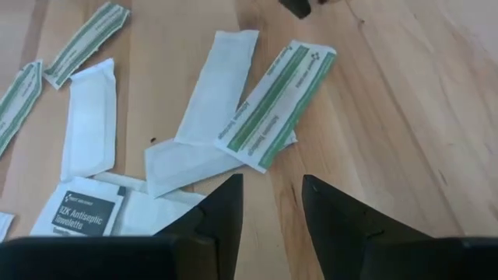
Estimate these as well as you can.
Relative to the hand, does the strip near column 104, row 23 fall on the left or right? left
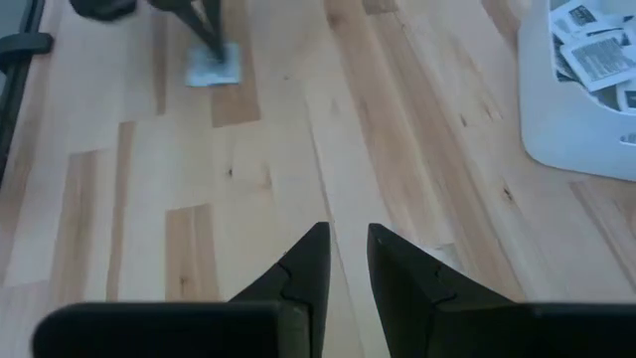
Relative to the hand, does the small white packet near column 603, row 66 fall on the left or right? right
